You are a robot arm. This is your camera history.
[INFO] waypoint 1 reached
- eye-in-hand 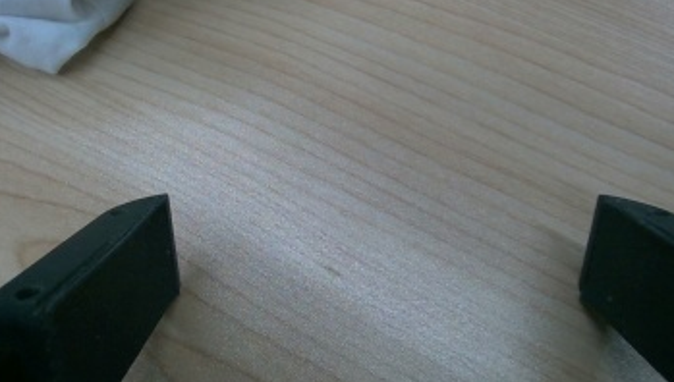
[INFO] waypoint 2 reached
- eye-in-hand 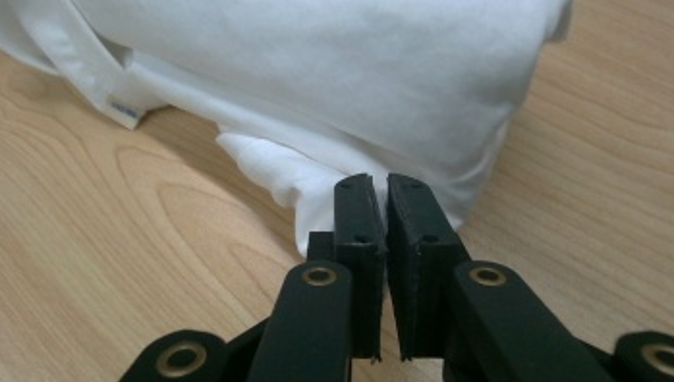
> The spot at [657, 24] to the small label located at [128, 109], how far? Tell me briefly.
22.8 cm
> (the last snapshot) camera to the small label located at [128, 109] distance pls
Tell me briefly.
17.0 cm or so.
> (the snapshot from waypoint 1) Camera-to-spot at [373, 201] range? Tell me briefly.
10.6 cm.
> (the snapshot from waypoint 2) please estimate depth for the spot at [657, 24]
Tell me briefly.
17.8 cm from the camera.
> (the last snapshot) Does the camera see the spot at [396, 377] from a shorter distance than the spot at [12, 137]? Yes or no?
Yes.
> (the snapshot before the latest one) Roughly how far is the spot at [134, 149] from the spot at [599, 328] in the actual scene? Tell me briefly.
About 12.2 cm.
